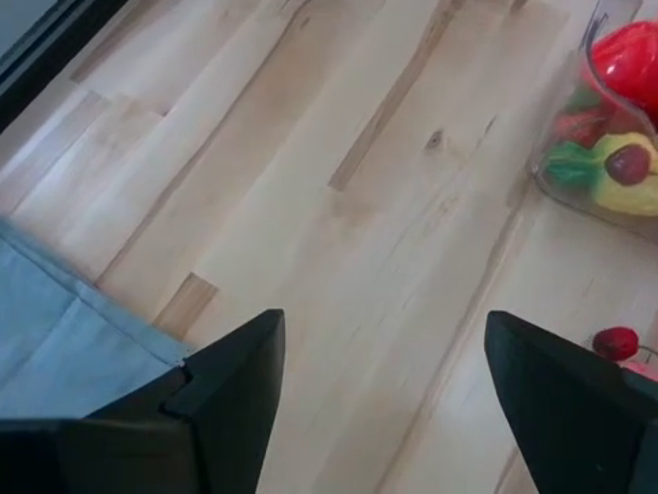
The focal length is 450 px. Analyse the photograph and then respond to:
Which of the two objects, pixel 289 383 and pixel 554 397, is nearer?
pixel 554 397

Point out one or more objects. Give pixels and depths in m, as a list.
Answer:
- folded cloth (0,316): 0.276 m

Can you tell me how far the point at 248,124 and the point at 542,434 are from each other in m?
0.291

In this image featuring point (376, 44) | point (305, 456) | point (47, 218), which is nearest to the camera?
point (305, 456)

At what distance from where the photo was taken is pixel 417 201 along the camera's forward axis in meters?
0.297

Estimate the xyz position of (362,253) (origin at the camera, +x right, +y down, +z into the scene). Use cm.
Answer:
(2.2, 0.4, 28.7)

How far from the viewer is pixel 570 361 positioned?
0.245 feet

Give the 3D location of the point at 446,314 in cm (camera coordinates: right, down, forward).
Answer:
(7.3, 4.2, 27.1)

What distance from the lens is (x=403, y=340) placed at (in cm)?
26.8

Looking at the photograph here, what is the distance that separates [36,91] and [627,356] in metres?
0.442

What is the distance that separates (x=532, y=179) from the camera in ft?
0.972

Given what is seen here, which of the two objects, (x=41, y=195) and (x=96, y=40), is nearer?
(x=41, y=195)

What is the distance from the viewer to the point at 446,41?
0.339m

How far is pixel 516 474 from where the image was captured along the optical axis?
0.240 meters

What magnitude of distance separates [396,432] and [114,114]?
0.973ft

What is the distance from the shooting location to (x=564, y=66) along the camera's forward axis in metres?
0.325

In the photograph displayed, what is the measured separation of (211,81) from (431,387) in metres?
0.268

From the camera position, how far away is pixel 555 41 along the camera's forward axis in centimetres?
33.2
